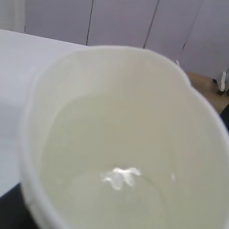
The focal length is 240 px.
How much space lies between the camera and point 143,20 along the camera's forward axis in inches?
63.00

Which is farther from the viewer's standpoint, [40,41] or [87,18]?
[87,18]

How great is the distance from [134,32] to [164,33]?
230 millimetres

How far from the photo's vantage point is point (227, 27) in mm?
1789

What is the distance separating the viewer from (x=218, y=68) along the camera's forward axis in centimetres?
204.7

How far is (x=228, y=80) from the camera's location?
2.12 m

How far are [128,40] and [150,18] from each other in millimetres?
195

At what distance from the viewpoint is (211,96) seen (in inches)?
78.57

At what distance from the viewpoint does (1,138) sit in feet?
0.76

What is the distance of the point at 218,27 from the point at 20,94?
182.3 cm

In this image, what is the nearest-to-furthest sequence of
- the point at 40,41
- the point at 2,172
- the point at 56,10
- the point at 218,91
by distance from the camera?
the point at 2,172 → the point at 40,41 → the point at 56,10 → the point at 218,91

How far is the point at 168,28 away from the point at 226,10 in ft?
1.36

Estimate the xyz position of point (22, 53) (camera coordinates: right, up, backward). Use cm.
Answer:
(-14.0, 9.3, -36.5)

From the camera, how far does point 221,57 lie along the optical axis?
1.98 metres

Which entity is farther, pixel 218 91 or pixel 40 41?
pixel 218 91

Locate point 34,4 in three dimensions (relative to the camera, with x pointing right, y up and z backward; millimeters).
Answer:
(-471, 649, -1405)

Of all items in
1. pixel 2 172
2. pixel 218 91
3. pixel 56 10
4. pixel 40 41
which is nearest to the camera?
pixel 2 172

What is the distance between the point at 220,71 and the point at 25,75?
203.9 cm

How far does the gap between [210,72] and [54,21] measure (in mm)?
1322

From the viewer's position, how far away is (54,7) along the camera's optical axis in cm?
143.2

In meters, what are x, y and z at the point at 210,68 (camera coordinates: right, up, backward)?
(0.787, 0.379, -2.037)

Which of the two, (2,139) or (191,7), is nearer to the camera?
(2,139)

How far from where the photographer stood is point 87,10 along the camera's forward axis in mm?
1476
